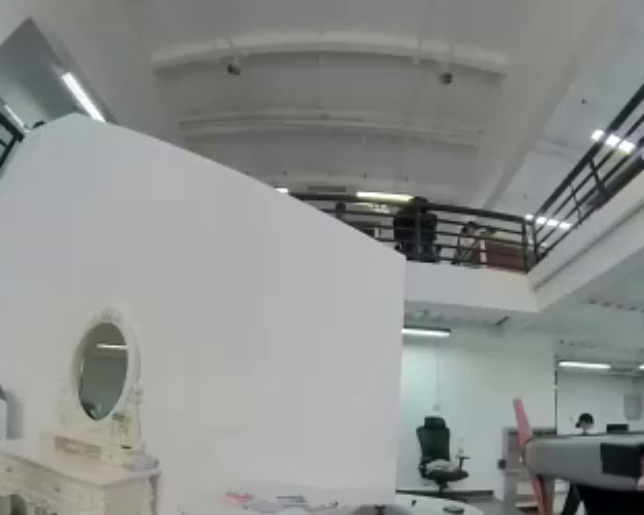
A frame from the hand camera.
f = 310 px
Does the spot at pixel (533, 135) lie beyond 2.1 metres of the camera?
Yes.
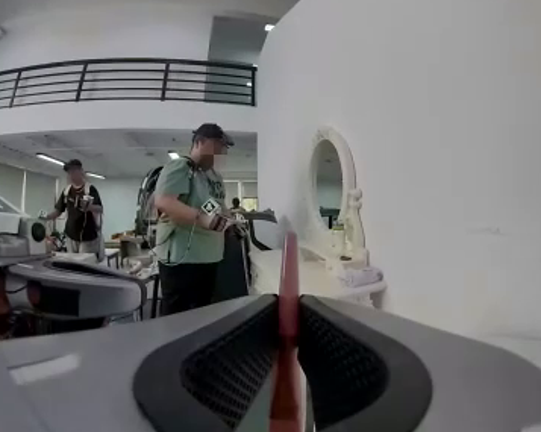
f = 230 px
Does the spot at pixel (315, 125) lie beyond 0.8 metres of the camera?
Yes.
